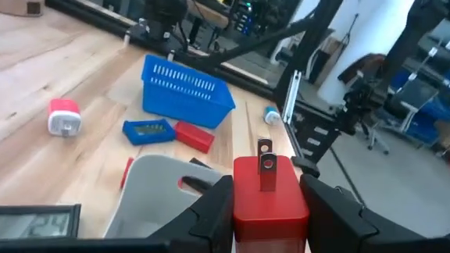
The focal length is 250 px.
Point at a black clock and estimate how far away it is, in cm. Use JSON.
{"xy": [23, 222], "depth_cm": 19.3}
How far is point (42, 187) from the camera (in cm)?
23.3
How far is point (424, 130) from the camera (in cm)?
441.4
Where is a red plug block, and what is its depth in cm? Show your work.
Pixel: (192, 136)
Endpoints: (174, 127), (210, 145)
Apparent size = sqrt((210 - 174)^2 + (145 - 127)^2) = 40 px
Actual size: about 6.0 cm
Depth = focal length * actual size / apparent size = 250 * 6.0 / 40 = 37.5 cm
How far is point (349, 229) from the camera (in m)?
0.064
